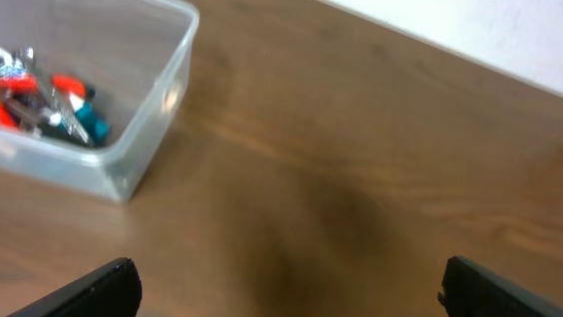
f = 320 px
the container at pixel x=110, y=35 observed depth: 0.386 m.
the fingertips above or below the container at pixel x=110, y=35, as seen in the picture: Below.
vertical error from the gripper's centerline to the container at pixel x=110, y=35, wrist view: Up: 0.053 m.
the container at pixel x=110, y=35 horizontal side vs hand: Left.
